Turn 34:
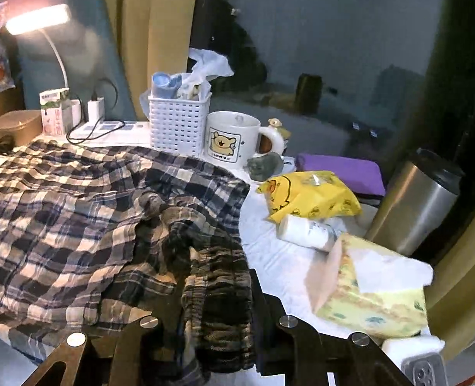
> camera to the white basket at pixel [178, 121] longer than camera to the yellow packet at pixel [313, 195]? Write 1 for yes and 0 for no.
1
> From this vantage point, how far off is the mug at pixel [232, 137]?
0.392 m
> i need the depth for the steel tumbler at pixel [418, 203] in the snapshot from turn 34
0.211 m
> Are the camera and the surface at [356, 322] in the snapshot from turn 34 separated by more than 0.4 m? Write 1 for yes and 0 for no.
0
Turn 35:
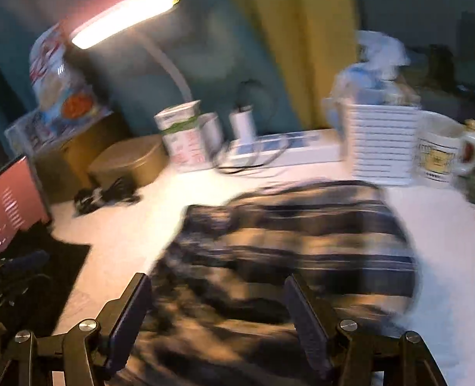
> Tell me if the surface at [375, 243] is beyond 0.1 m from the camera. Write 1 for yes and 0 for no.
1
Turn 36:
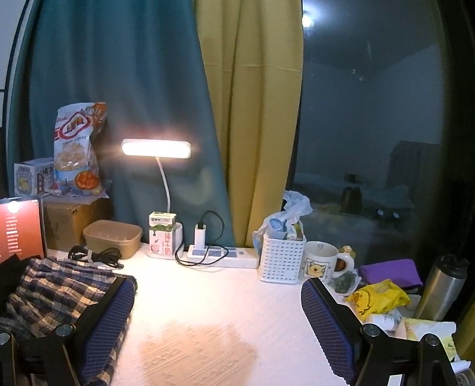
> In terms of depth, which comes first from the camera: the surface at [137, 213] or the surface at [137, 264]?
the surface at [137, 264]
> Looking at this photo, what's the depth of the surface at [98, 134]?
0.645 m
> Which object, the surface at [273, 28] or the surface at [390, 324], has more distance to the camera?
the surface at [273, 28]
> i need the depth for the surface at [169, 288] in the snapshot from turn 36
0.478 m
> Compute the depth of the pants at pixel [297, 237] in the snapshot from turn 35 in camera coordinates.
0.165 m
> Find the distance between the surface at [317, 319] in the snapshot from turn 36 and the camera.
0.089 m
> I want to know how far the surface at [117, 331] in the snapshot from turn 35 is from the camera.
0.064 m
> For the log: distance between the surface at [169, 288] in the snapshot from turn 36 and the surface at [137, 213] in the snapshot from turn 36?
0.275 m
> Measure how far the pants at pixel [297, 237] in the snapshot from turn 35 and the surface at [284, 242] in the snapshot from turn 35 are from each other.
0.010 m
